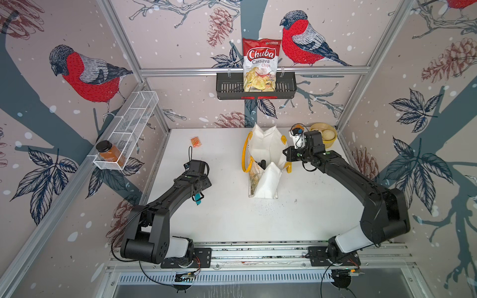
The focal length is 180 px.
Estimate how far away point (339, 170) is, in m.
0.565
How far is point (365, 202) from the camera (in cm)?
45.6
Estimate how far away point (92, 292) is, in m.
0.682
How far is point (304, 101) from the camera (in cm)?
114.5
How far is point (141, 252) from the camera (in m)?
0.423
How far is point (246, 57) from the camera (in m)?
0.871
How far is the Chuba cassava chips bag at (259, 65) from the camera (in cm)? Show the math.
Edges: (242, 65), (276, 65)
Physical span ~ 16.5 cm
Apparent span = 276 - 242 = 34 px
Depth = focal length * physical span / apparent span = 180 * 16.5 / 34 = 87.4 cm
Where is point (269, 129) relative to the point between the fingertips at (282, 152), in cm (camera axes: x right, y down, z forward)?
-5.8, -11.3, 2.8
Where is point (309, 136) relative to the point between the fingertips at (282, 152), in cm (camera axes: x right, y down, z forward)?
6.1, -7.1, -19.3
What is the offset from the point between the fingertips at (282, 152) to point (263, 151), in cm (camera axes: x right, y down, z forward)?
-7.3, 0.3, 21.0
